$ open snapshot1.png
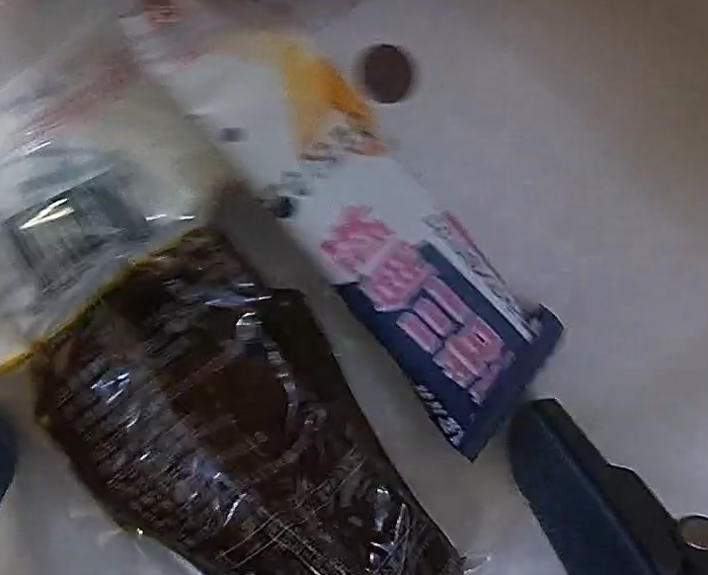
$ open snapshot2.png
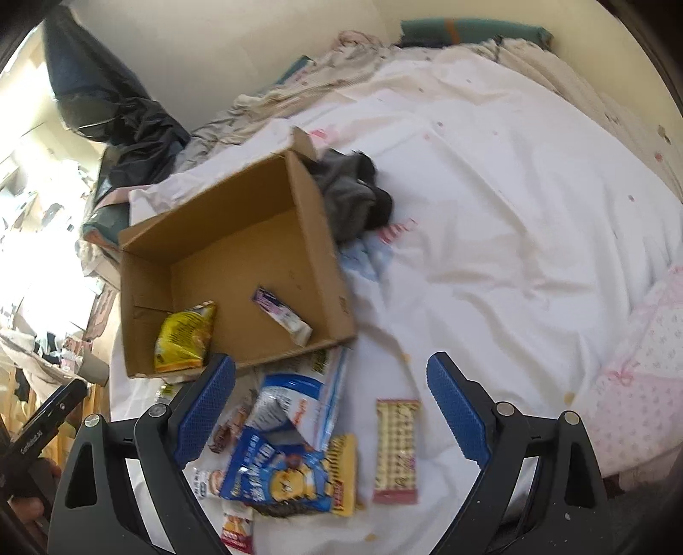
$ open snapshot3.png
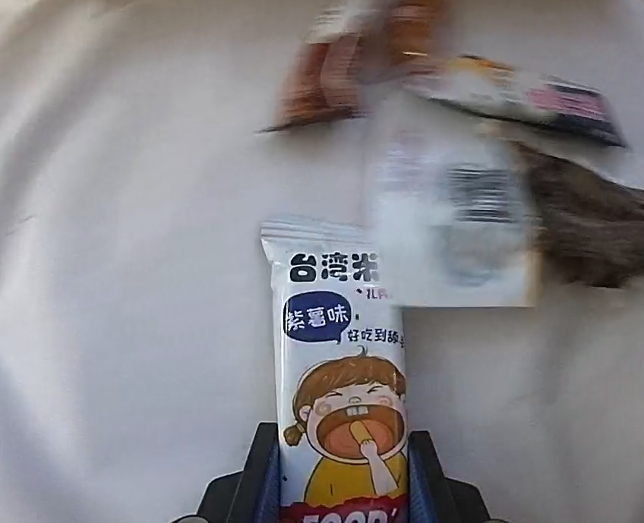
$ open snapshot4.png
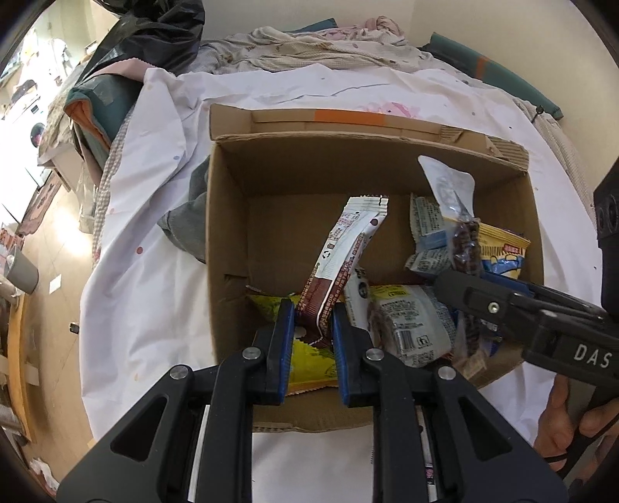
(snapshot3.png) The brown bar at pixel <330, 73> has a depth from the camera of 138 mm.
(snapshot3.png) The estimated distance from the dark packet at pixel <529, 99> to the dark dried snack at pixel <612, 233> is 52 mm.
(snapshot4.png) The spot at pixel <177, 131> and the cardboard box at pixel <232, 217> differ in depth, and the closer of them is the cardboard box at pixel <232, 217>.
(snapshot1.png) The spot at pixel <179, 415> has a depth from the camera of 90 mm.
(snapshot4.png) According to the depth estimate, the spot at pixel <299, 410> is 134 mm from the camera.
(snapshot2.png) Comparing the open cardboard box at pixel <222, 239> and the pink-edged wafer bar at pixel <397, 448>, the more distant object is the open cardboard box.
